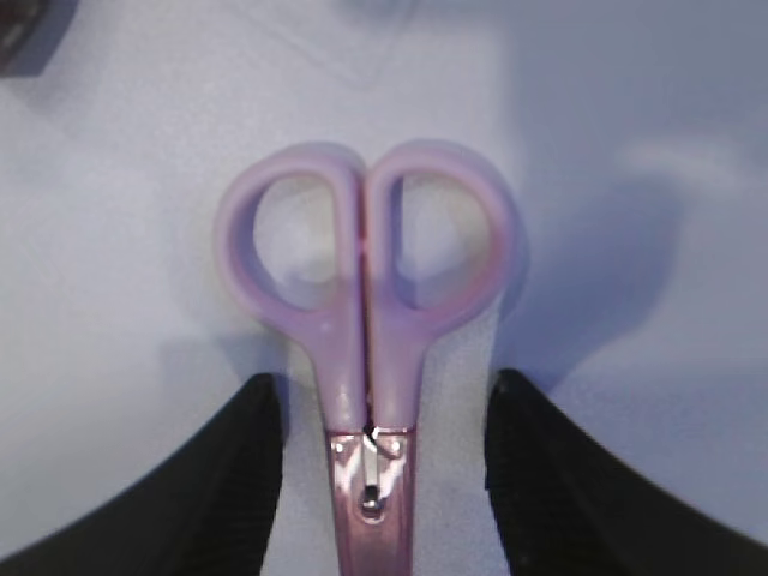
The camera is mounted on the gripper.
the pink scissors at pixel (366, 300) up/down from approach axis (gripper frame): up 0.02 m
